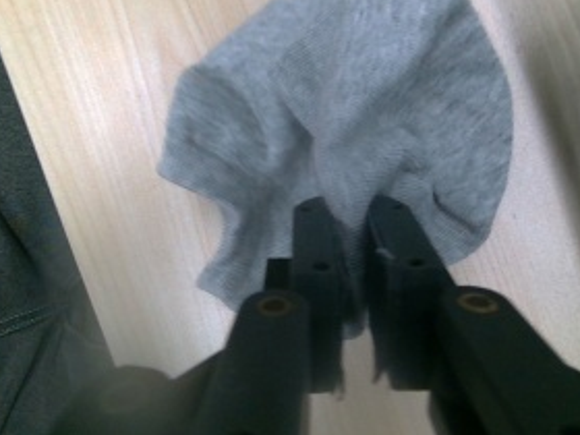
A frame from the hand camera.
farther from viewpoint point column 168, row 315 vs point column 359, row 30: point column 168, row 315
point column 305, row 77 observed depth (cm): 12.6
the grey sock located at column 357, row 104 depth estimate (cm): 11.0
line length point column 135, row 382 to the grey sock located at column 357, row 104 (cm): 7.9
